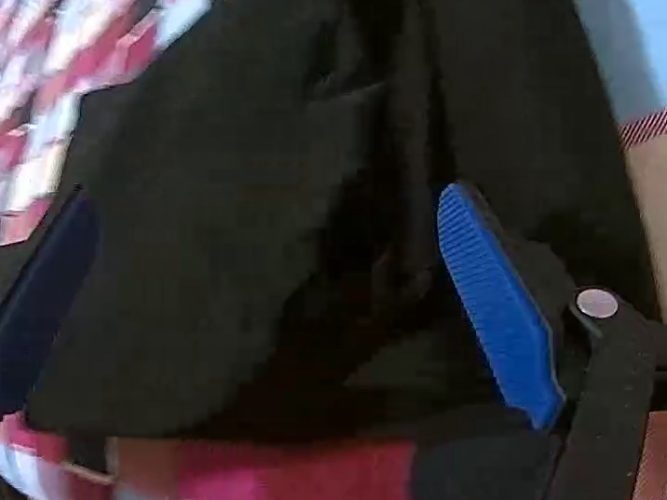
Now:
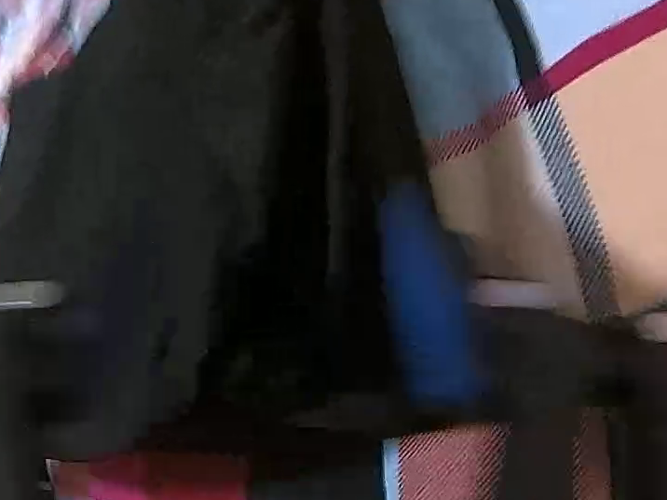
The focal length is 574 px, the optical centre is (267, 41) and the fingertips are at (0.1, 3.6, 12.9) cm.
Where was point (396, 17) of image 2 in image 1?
[589, 12]
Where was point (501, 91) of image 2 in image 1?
out of view
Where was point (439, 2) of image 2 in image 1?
out of view
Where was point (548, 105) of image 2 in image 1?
out of view
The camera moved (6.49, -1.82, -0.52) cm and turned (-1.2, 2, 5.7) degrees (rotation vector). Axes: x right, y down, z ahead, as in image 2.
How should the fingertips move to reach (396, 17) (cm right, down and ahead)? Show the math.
In image 1: (589, 12)
Lens distortion: too large to triangulate
Estimated depth ≈ 18.7 cm
Right of the camera = (x - centre x) * depth / focal length = (396 - 267) * 18.7 / 574 = 4.2 cm
Down from the camera = (y - centre y) * depth / focal length = (17 - 41) * 18.7 / 574 = -0.8 cm
Offset = (right, down, depth) - fingertips = (4.2, -0.8, 18.7) - (0.1, 3.6, 12.9) = (4.1, -4.4, 5.8) cm
If I closed now, would that point be between the fingertips? no
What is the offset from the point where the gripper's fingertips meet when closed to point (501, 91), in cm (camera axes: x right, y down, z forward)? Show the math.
In image 1: out of view, so can't triangulate
Estimated depth ≈ 14.4 cm
Right of the camera ≈ 6.2 cm
Down from the camera ≈ 1.4 cm
Offset = (right, down, depth) - fingertips = (6.2, 1.4, 14.4) - (0.1, 3.6, 12.9) = (6.1, -2.2, 1.5) cm
If I closed now, would that point be between the fingertips? no
